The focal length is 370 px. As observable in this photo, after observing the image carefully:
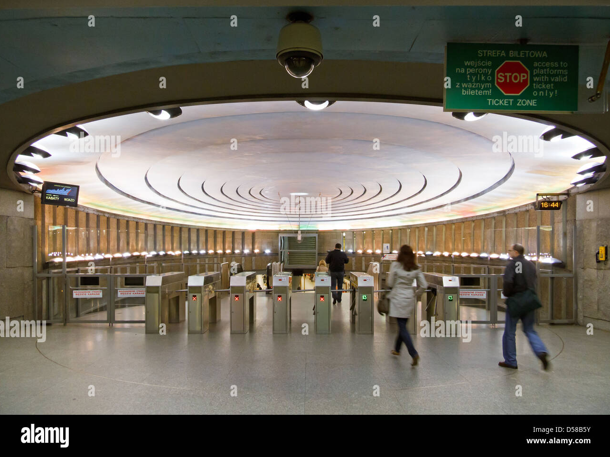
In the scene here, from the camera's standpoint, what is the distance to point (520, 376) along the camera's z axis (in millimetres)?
4998

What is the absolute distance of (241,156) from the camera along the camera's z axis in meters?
8.62

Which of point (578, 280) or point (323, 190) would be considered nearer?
point (578, 280)

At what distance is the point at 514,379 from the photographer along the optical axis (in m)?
4.91

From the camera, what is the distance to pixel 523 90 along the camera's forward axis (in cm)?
308

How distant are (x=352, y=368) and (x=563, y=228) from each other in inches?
297

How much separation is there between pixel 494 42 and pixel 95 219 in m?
13.8

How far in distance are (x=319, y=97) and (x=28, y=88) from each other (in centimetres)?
297

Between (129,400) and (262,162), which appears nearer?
(129,400)

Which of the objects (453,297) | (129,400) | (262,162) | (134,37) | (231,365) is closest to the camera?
(134,37)

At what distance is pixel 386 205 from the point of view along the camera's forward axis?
56.0ft

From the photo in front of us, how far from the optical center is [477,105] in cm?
309

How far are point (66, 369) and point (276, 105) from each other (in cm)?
494

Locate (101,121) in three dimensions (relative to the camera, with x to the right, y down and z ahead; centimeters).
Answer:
(-313, -165, 568)

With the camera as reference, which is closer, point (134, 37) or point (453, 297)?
point (134, 37)

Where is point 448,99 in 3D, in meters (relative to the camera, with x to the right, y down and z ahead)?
(1.19, -1.07, 3.06)

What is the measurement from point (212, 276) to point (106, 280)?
2710 mm

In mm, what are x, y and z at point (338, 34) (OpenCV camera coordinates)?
(268, -1545, 2923)

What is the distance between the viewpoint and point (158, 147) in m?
7.45

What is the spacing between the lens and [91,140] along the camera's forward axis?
262 inches

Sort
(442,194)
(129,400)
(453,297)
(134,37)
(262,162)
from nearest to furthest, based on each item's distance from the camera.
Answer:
(134,37), (129,400), (453,297), (262,162), (442,194)

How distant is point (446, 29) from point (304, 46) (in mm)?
1158

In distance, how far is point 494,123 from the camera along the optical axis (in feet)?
18.9
